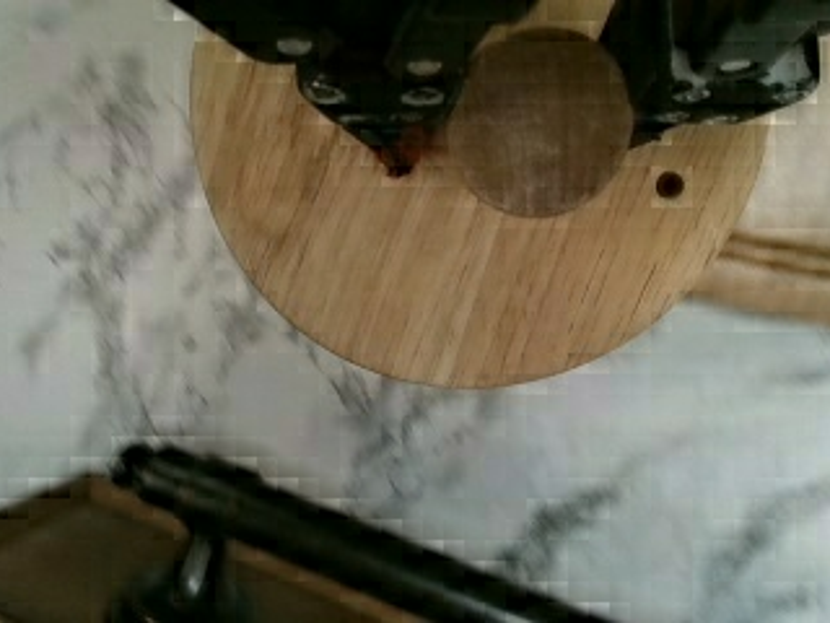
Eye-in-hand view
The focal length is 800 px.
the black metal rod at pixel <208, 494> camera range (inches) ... 10.5
